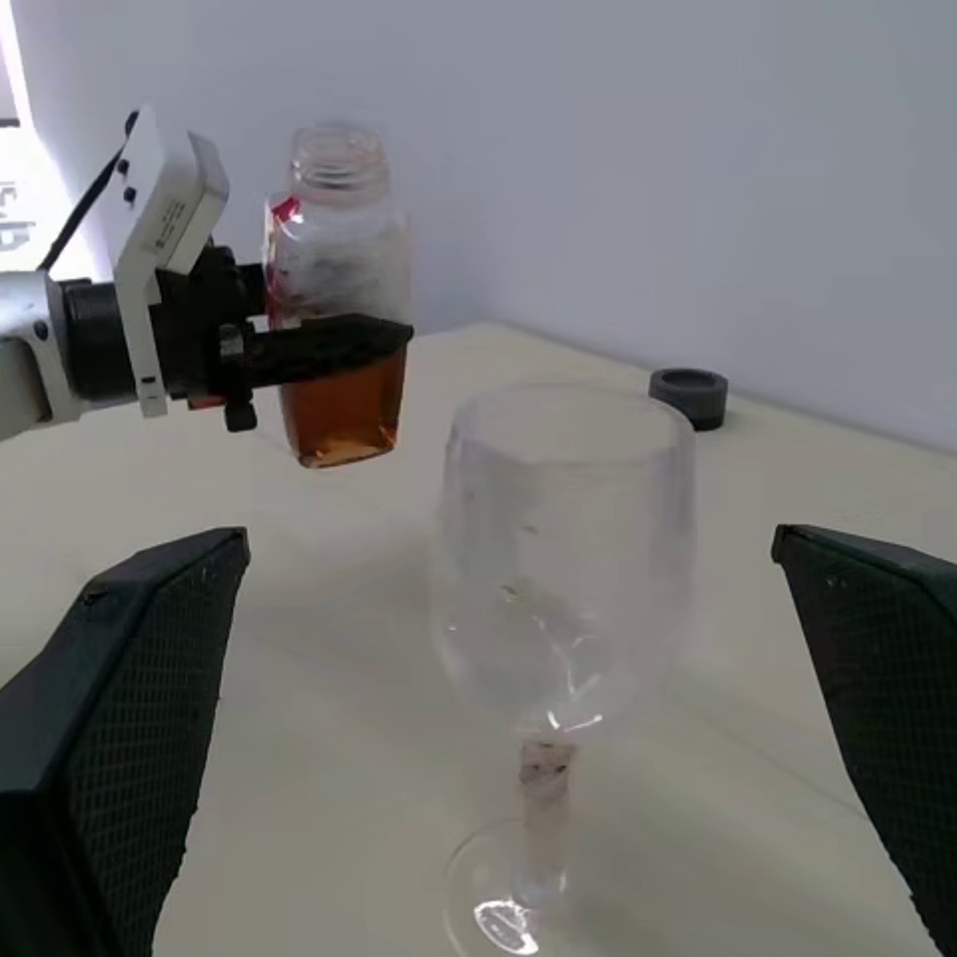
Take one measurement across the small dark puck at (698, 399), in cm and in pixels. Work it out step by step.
Actual size ≈ 5.1 cm
Edges: (656, 399), (726, 399)
Apparent size = 726 − 656 = 70 px
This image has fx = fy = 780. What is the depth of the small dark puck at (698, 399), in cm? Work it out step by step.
Depth = focal length × actual size / apparent size = 780 × 5.1 / 70 = 56.8 cm
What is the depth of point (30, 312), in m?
0.28
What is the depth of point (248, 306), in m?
0.30
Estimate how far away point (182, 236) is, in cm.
26.5
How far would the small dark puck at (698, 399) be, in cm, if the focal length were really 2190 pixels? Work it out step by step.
Depth = focal length × actual size / apparent size = 2190 × 5.1 / 70 = 159.6 cm
